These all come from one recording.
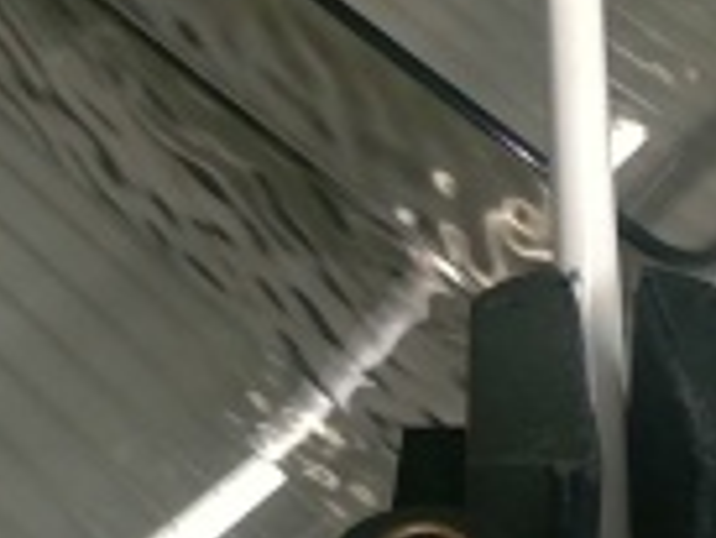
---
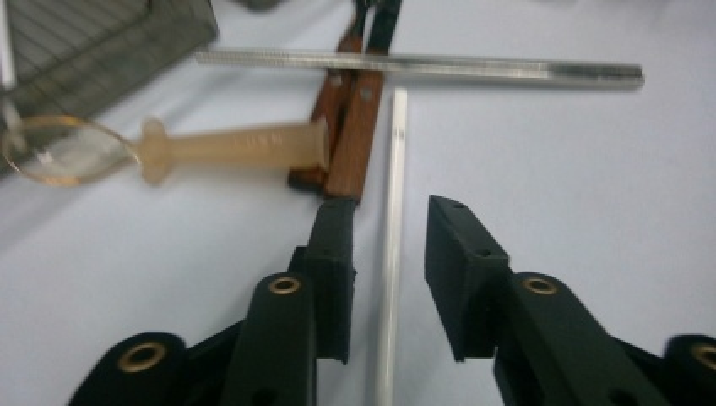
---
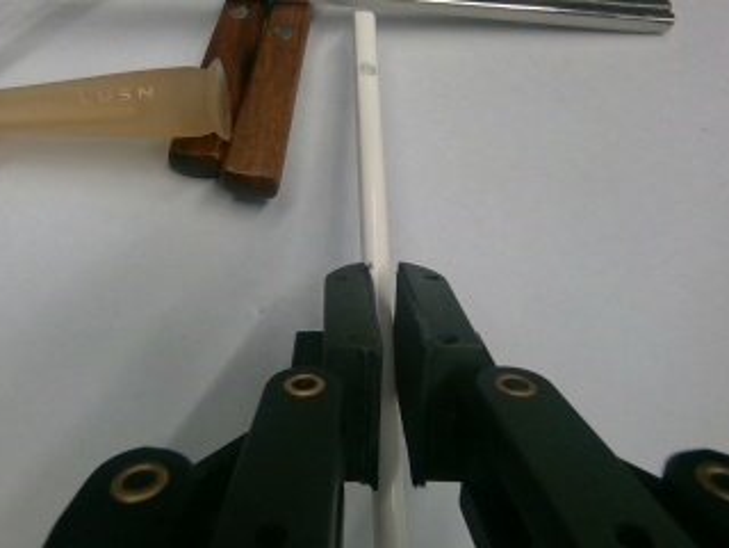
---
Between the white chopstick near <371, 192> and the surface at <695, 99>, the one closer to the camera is the white chopstick near <371, 192>.
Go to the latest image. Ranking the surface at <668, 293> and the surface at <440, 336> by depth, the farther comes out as the surface at <668, 293>.
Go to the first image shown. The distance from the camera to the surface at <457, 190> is 19 cm.
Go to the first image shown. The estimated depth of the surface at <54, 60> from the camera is 22 cm.
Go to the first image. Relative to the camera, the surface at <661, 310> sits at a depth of 10 cm.
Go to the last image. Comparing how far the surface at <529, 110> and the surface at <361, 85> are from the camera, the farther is the surface at <529, 110>.
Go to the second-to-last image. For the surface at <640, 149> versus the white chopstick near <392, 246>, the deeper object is the surface at <640, 149>.
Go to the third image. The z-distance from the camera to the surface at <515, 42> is 20 cm.
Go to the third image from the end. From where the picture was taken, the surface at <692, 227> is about 26 cm away.
